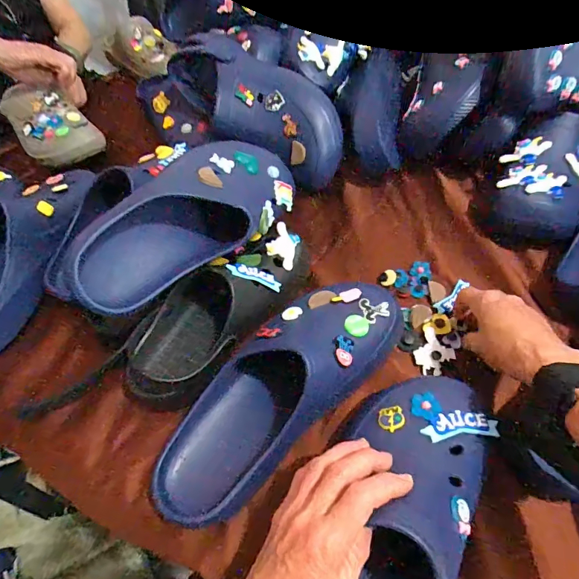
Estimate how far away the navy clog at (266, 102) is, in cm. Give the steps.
Edge pixels: (173, 56), (342, 157)
Physical size ≈ 28.9 cm
Size in pixels = sqrt((342 - 173)^2 + (157 - 56)^2) = 197 px
Focal length ≈ 410 px
Depth = focal length * physical size / size in pixels = 410 * 28.9 / 197 = 60.1 cm
